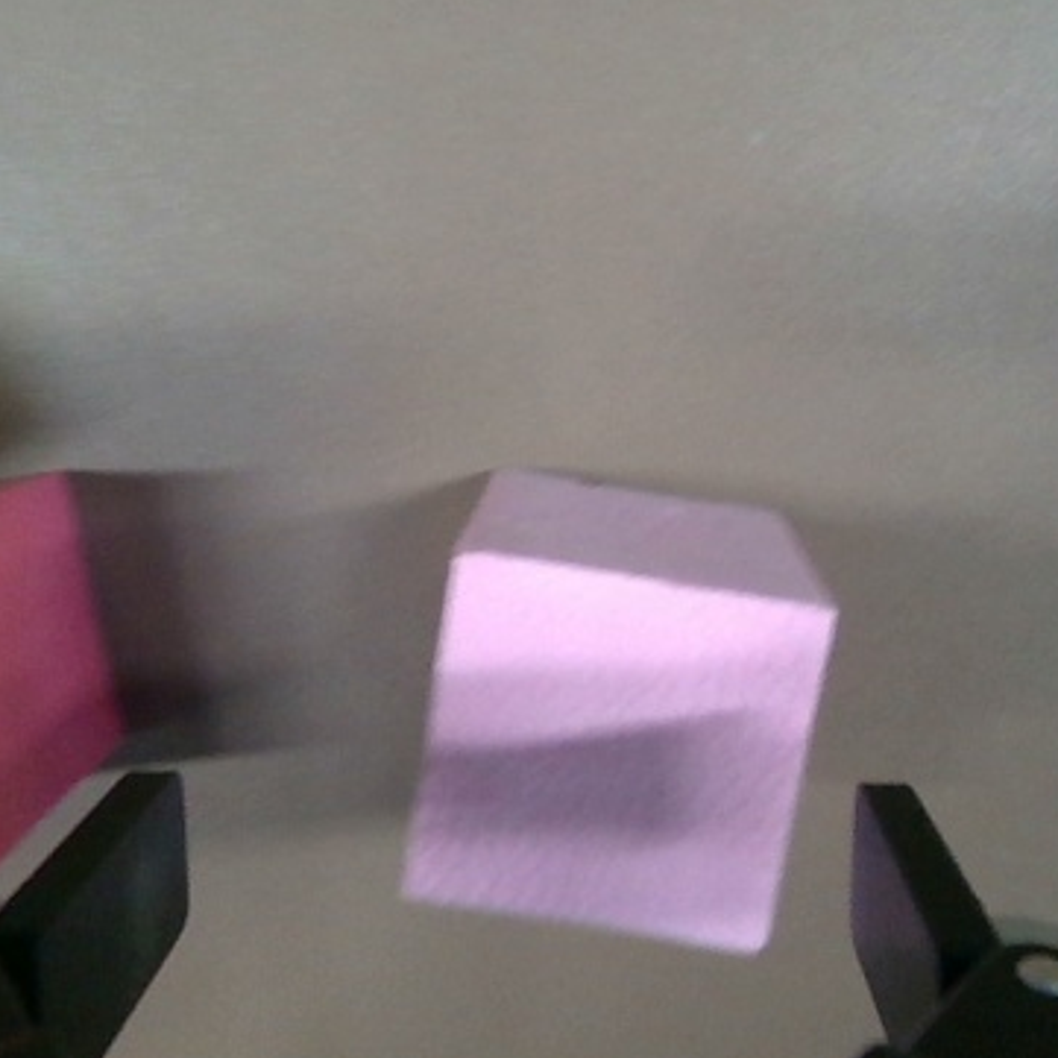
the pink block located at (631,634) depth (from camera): 6.8 in.
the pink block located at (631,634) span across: 2.3 in.
